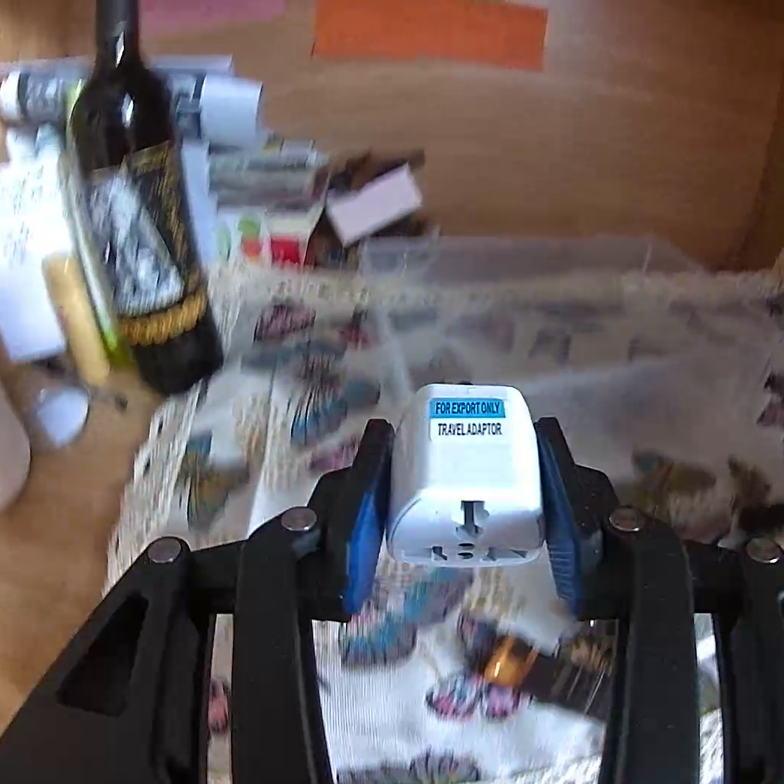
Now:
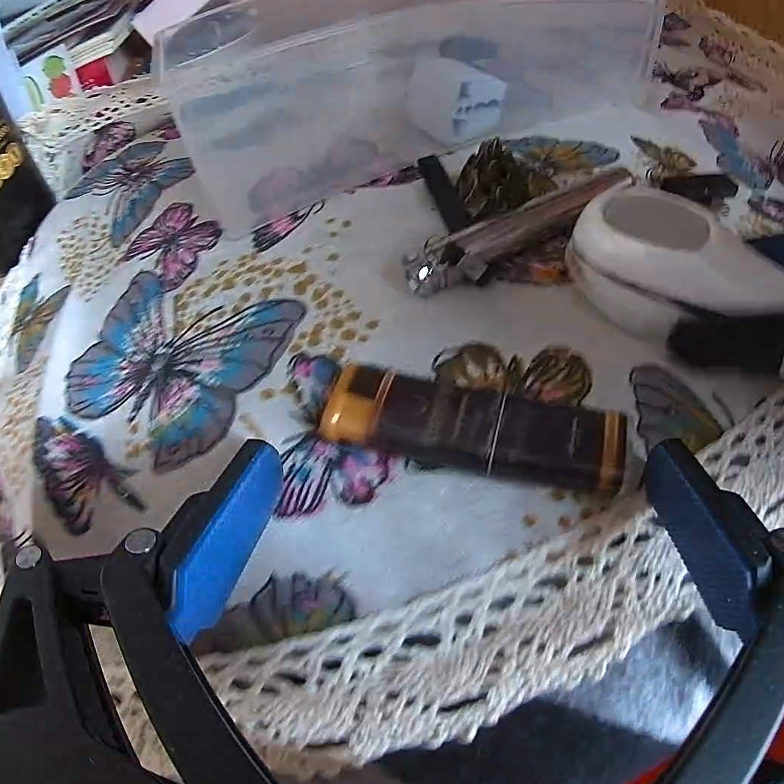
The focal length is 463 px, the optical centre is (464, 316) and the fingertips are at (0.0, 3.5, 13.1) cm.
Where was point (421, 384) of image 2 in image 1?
[554, 658]
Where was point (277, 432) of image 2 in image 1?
[445, 664]
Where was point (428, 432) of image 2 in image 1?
[553, 688]
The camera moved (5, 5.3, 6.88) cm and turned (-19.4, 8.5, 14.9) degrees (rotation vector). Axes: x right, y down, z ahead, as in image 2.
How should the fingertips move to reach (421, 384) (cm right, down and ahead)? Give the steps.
Same point in image 1: (554, 658)
Lens distortion: too large to triangulate
Depth ≈ 12.0 cm
Right of the camera = (x - centre x) · depth / focal length = (421 - 464) · 12.0 / 463 = -1.1 cm
Down from the camera = (y - centre y) · depth / focal length = (384 - 316) · 12.0 / 463 = 1.8 cm
Offset = (right, down, depth) - fingertips = (-1.1, 1.8, 12.0) - (0.0, 3.5, 13.1) = (-1.1, -1.7, -1.1) cm
Is that point where the fingertips would close? no
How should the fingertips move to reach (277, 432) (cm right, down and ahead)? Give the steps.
Same point in image 1: (445, 664)
Lens distortion: too large to triangulate
Depth ≈ 12.0 cm
Right of the camera ≈ -5.3 cm
Down from the camera ≈ 3.3 cm
Offset = (right, down, depth) - fingertips = (-5.3, 3.3, 12.0) - (0.0, 3.5, 13.1) = (-5.3, -0.2, -1.1) cm
Is that point where the fingertips would close? no
